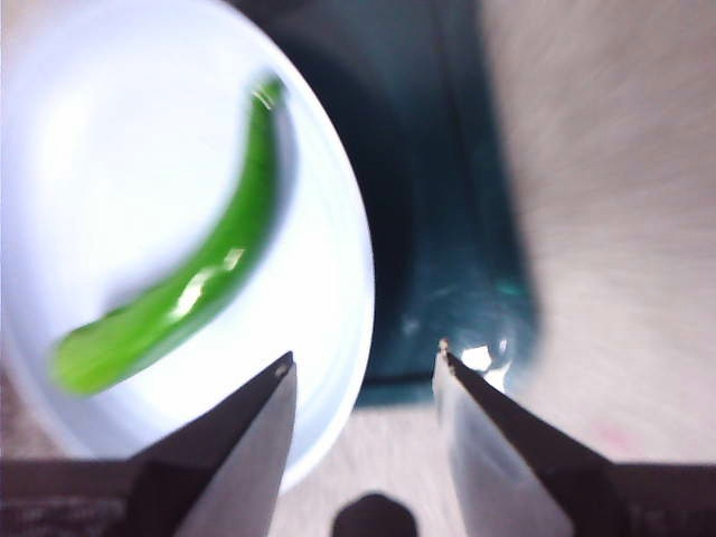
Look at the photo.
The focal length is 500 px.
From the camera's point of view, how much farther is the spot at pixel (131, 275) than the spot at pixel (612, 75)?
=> Looks like 89 mm.
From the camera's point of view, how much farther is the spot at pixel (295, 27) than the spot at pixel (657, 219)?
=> Looks like 29 mm.
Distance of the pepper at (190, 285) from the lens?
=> Close to 190 mm.
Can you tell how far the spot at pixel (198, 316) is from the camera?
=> 197 mm.
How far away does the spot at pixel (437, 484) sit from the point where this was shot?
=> Depth: 196 mm.
